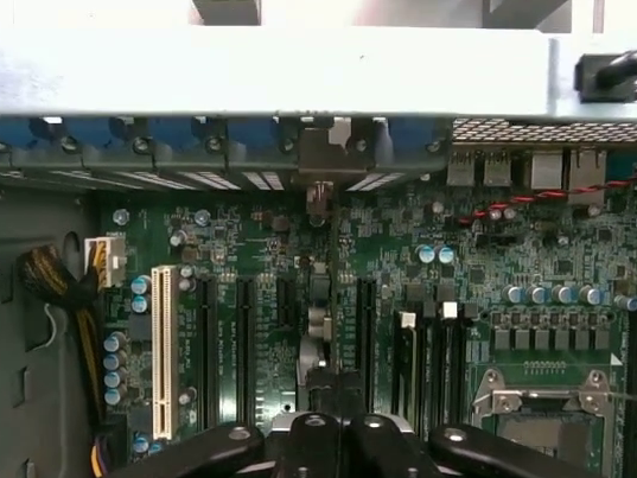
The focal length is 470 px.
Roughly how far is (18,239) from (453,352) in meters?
0.207

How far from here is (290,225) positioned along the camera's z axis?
24.0 cm

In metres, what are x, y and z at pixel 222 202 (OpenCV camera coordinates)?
(-0.049, -0.019, 0.238)

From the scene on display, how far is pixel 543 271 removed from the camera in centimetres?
24.6

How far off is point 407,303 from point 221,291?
9.6cm

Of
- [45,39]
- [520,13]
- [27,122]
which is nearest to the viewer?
[45,39]

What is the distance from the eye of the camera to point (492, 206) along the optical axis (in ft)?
0.725

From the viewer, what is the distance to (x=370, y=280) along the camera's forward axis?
0.240 m

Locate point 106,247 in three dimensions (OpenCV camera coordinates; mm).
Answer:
(-100, 4, 215)

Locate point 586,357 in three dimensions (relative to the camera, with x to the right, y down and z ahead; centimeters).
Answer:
(14.2, 6.3, 24.9)

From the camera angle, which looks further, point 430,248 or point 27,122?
point 430,248

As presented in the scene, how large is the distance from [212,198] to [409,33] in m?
0.165

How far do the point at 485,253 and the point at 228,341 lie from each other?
141mm

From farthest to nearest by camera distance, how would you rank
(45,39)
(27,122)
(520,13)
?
(520,13), (27,122), (45,39)

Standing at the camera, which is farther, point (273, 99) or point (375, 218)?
point (375, 218)

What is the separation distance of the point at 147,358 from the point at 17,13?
0.199 m

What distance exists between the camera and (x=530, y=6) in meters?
0.228

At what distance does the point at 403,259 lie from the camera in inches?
9.56

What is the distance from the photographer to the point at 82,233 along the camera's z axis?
0.749 feet

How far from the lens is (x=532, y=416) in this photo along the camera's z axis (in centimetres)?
24.7

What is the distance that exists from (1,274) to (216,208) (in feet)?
0.329

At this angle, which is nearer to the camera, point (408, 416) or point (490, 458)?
point (490, 458)

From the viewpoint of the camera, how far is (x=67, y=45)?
0.286 feet
